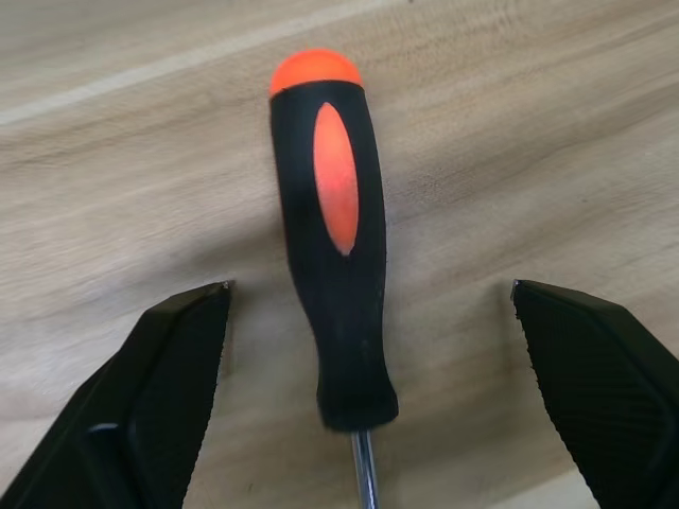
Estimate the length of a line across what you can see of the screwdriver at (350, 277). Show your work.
True size ≈ 2.1 cm
Endpoints: (295, 285), (384, 273)
Size in the image = √((384 − 295)² + (285 − 273)²) = 90 px
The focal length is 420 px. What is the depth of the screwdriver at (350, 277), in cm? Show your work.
Distance = focal length × true size / size in the image = 420 × 2.1 / 90 = 9.8 cm
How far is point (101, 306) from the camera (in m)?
0.105
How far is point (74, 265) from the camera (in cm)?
10.5
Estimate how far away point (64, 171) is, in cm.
10.6
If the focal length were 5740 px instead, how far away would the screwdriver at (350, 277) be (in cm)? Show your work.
Distance = focal length × true size / size in the image = 5740 × 2.1 / 90 = 133.9 cm
